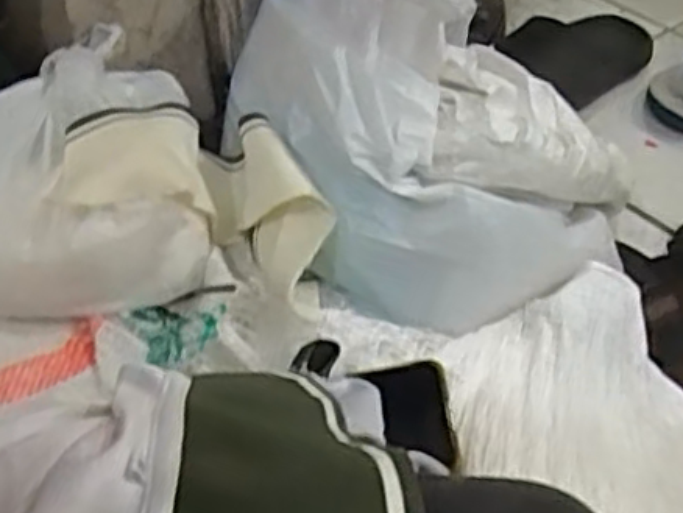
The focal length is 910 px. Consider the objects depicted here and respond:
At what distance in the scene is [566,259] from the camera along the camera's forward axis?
597mm

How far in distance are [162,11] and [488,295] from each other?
1.108ft

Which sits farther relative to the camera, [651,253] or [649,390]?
[651,253]

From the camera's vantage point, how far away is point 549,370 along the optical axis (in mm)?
572

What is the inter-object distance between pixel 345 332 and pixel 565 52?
47.5 cm

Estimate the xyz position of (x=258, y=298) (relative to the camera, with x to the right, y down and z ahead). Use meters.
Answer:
(-0.051, 0.025, 0.585)

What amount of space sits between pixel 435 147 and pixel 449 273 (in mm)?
83

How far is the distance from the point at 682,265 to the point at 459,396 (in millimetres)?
271

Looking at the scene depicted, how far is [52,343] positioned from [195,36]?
10.89 inches

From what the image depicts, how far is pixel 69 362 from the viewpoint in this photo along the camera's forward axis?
0.60 meters

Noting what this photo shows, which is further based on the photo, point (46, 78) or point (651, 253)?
point (651, 253)

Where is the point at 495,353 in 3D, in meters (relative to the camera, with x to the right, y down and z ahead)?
(0.096, 0.059, 0.571)

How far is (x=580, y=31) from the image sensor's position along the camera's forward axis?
939 millimetres

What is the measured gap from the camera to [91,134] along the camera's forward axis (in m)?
0.61

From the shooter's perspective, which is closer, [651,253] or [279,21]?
[279,21]

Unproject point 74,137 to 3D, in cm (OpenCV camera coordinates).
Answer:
(-17.6, -8.0, 61.1)

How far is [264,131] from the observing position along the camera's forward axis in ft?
2.02

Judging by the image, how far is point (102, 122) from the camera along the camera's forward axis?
0.62 m

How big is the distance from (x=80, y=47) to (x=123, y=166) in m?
0.11

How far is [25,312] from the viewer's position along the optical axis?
60.6 cm

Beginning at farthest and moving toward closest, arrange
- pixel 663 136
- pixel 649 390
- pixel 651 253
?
pixel 663 136 → pixel 651 253 → pixel 649 390

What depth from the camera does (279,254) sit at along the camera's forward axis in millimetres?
605

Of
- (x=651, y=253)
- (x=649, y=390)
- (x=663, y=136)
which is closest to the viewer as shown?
(x=649, y=390)
